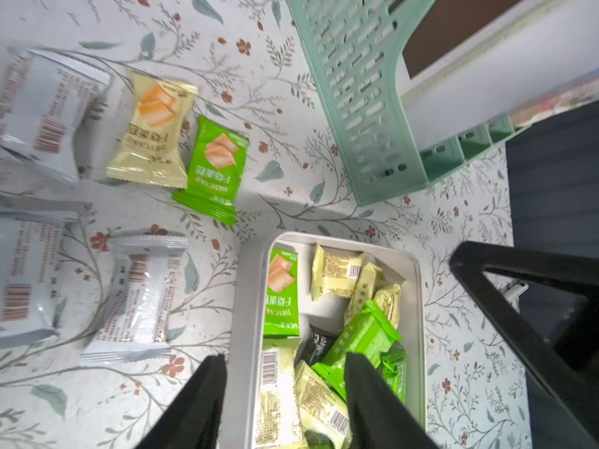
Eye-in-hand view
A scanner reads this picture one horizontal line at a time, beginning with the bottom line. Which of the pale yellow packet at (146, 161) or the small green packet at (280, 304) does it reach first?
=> The small green packet
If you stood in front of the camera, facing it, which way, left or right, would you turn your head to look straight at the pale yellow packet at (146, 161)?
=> Right
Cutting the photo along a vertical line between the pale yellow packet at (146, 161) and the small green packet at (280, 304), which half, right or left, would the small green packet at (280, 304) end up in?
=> Right
